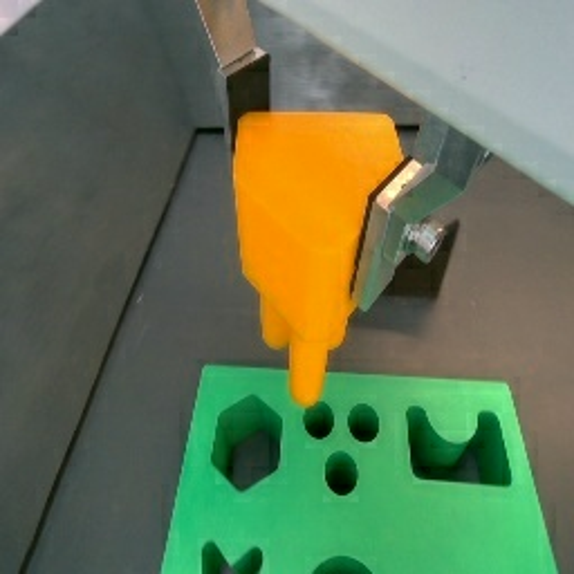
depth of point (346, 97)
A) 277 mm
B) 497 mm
B)

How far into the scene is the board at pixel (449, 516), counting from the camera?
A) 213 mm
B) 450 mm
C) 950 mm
A)

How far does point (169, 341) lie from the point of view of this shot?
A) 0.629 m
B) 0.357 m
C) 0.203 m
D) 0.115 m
B)

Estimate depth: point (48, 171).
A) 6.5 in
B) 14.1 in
B)

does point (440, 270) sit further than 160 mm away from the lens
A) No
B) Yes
B)

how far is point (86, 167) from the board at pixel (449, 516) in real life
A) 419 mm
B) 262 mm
A)

